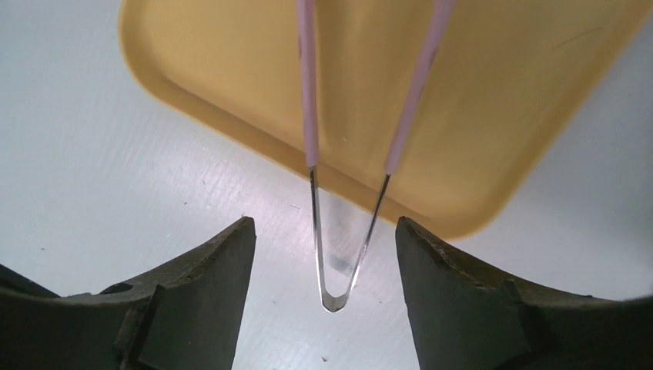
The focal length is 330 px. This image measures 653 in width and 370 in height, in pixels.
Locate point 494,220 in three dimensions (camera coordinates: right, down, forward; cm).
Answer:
(9.6, 2.1, 19.1)

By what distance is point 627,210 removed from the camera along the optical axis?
7.13 inches

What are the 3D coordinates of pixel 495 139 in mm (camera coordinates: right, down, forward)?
(89, -24, 177)

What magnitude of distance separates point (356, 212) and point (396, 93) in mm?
72

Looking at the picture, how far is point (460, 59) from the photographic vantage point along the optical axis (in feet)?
0.551

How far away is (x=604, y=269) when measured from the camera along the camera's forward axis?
19.2 cm

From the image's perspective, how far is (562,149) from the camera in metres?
0.175

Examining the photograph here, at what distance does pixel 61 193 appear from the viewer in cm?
21.9

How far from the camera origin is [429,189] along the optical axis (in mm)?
189

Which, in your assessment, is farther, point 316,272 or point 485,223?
point 316,272

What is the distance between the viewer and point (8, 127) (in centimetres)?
20.9

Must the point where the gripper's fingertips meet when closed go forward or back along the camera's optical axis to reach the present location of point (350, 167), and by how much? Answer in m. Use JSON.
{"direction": "forward", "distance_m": 0.042}

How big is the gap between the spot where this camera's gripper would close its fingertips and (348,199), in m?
0.046

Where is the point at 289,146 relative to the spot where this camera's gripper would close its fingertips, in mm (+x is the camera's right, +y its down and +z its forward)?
(-21, -39, 42)

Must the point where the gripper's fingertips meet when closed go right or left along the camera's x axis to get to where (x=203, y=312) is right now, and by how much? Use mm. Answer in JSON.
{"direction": "left", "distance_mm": 31}

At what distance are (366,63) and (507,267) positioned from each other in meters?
0.146

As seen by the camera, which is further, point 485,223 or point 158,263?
point 158,263

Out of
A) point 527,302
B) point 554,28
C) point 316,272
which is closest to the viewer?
point 527,302

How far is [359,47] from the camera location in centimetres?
17.2

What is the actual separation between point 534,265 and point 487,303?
0.525 ft

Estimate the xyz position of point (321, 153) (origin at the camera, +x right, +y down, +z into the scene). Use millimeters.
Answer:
(-5, -18, 191)

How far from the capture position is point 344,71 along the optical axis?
176 mm

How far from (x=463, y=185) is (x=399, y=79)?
6.9cm

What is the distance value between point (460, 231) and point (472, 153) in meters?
0.046

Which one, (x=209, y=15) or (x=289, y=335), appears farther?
(x=289, y=335)

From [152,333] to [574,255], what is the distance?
22.0 centimetres

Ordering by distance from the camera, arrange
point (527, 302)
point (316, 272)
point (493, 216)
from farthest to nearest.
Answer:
point (316, 272) → point (493, 216) → point (527, 302)
